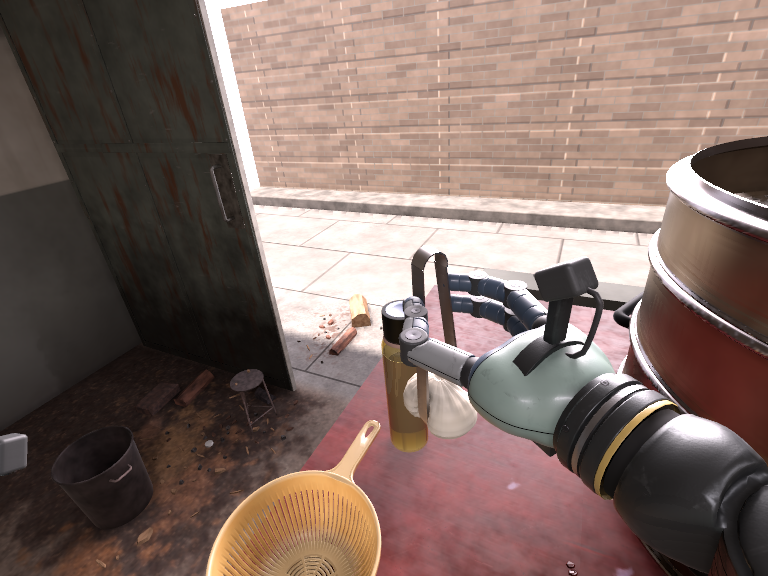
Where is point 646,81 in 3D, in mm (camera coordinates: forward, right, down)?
(3509, 2290, -1802)

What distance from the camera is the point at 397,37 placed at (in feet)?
13.789

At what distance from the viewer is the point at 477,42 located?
391.6 centimetres

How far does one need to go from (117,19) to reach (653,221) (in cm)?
400.8

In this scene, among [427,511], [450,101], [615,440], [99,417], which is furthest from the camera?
[450,101]

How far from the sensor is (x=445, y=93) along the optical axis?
4254 millimetres

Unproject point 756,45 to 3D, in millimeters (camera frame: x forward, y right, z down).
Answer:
(3128, 2897, -1886)

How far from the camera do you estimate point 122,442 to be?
1670 mm

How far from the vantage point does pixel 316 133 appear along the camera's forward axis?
5.131 meters

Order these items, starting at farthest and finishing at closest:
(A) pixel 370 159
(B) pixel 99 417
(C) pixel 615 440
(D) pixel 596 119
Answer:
(A) pixel 370 159 > (D) pixel 596 119 > (B) pixel 99 417 > (C) pixel 615 440

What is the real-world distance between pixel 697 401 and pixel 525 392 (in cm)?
38.6

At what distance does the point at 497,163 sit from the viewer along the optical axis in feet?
14.290

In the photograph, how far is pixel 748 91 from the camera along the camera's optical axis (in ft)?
10.711

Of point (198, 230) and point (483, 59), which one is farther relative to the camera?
point (483, 59)

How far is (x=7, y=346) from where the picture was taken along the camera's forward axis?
2.062 meters

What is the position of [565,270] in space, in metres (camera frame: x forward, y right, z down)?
(0.201, 0.091, -0.009)

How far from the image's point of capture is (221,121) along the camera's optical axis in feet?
5.004

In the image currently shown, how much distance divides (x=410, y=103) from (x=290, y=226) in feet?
6.302

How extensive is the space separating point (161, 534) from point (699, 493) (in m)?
1.896

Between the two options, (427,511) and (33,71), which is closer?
(427,511)

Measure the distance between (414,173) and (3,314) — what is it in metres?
3.904

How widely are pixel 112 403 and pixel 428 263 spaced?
2.409 metres

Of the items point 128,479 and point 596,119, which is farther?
point 596,119
